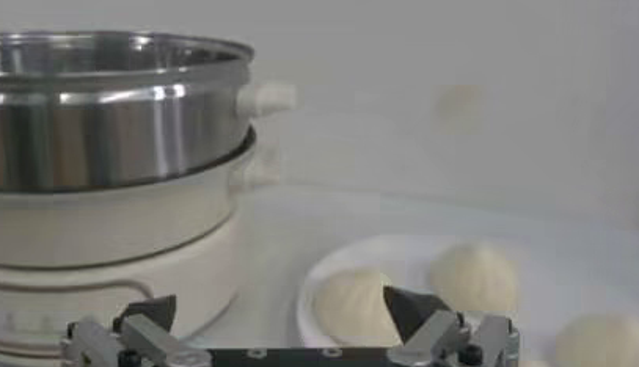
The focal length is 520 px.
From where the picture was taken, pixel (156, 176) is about 0.332 metres away.
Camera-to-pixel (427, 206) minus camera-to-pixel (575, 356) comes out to 0.299 metres.
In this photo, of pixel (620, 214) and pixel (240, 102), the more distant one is pixel (620, 214).
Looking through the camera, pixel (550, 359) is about 0.445 metres away.
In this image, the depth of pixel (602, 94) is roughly 0.691 metres.
